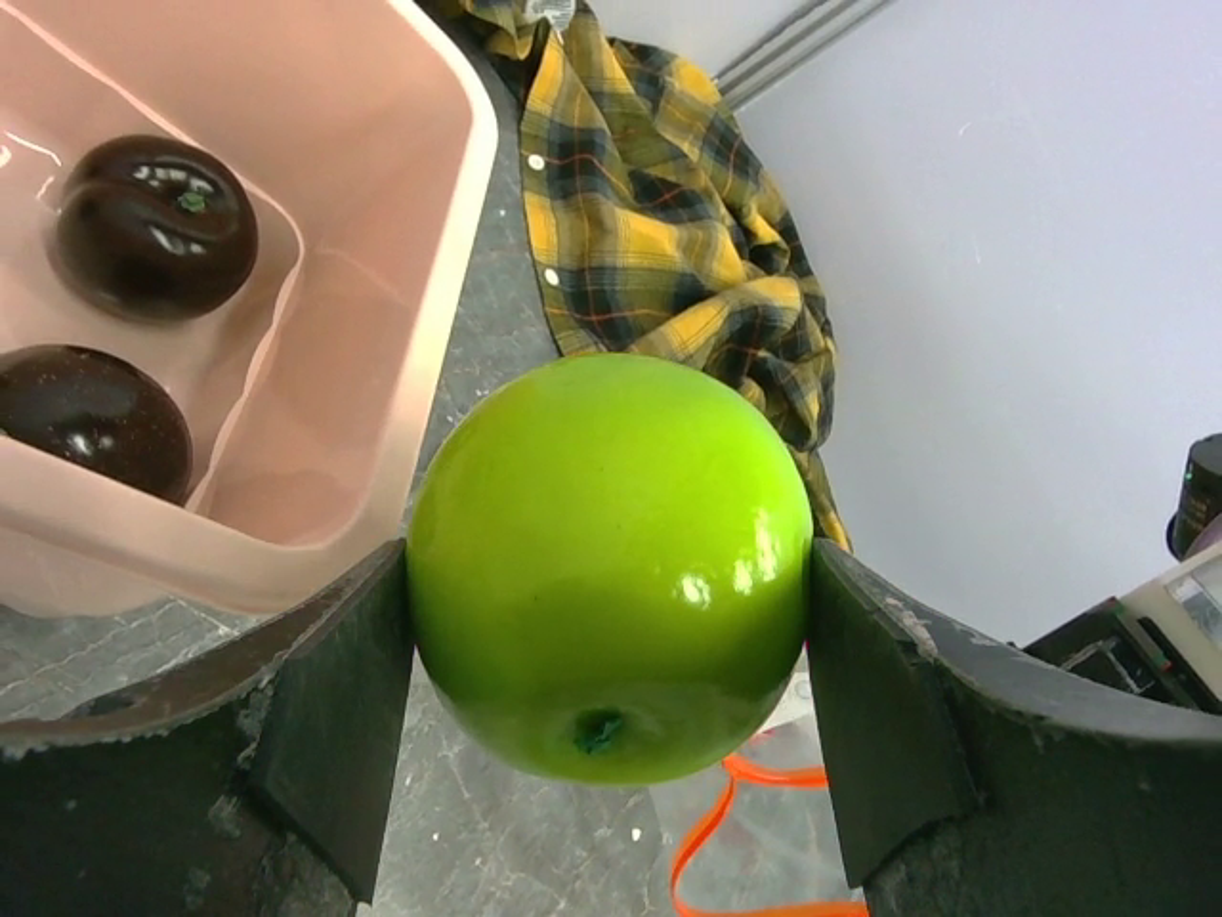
(1) What's the distance from my viewpoint to the glossy light green plastic fruit at (613,530)?
Solution: 4.3 in
(2) Grasp planning: width of the glossy light green plastic fruit at (613,530)?
Solution: 2.6 in
